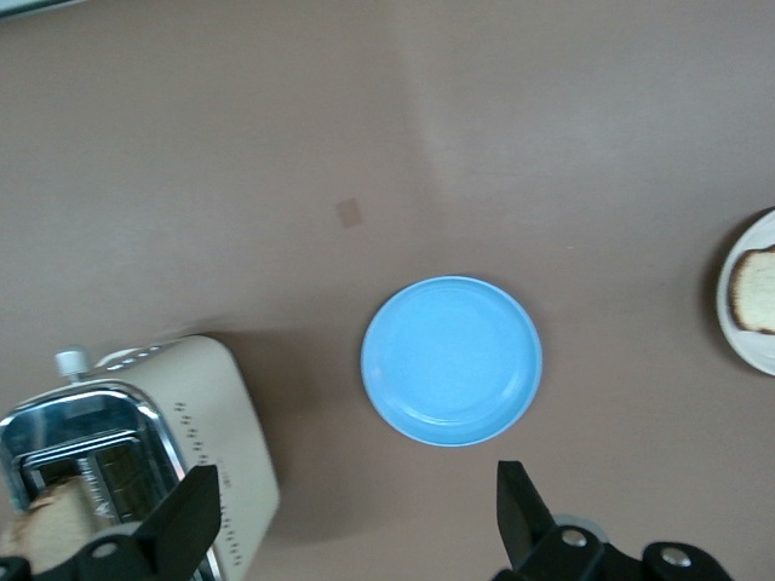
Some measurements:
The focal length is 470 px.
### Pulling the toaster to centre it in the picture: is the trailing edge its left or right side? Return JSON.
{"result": "left"}

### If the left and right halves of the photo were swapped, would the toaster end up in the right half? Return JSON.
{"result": "yes"}

